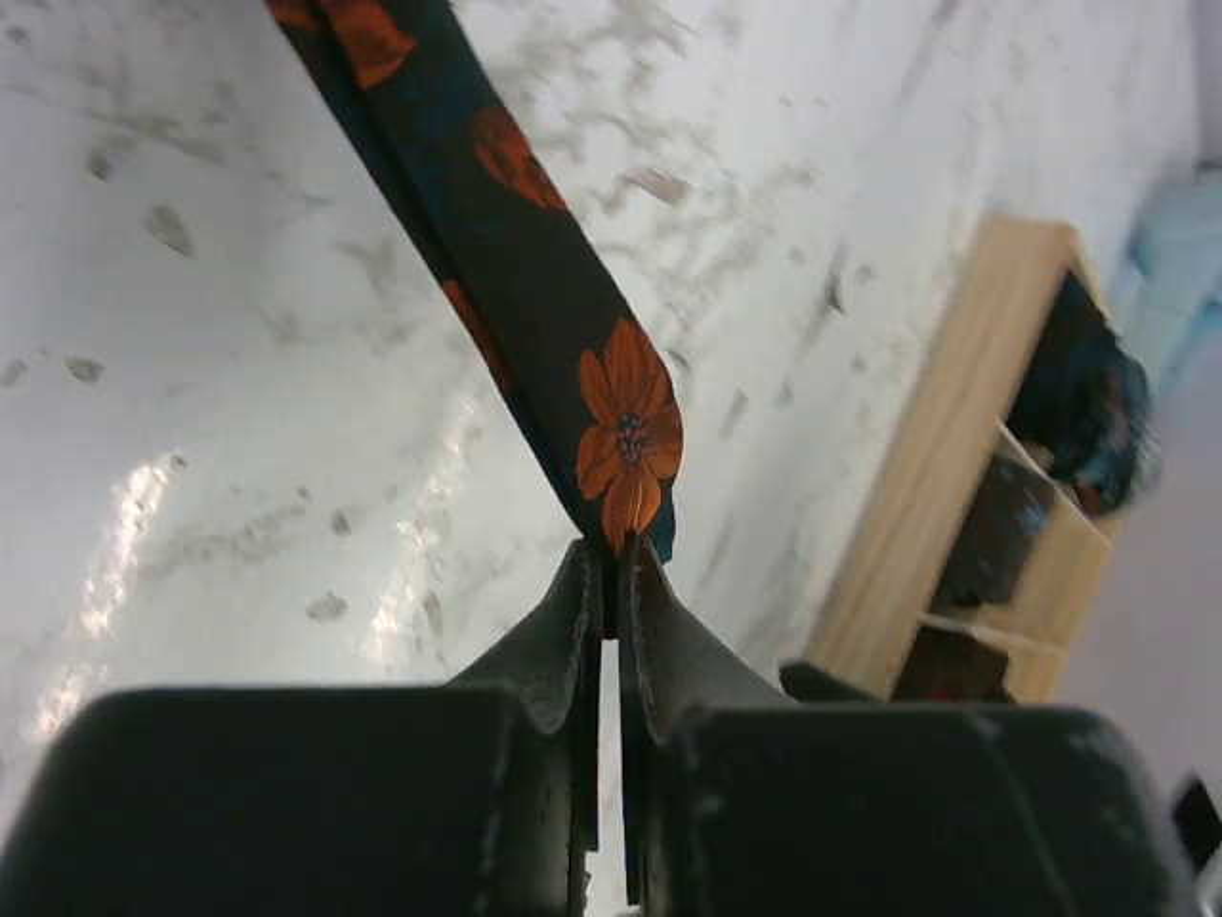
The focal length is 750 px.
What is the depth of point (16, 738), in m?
0.163
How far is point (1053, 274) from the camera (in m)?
0.391
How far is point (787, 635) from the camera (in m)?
0.404
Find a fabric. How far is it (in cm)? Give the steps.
Position in the image: (579, 373)
Edges: (446, 292), (571, 218)
Apparent size = √((571 - 446)² + (292 - 218)²) = 145 px
Physical size ≈ 2.5 cm
Depth = focal length · physical size / apparent size = 750 · 2.5 / 145 = 12.9 cm
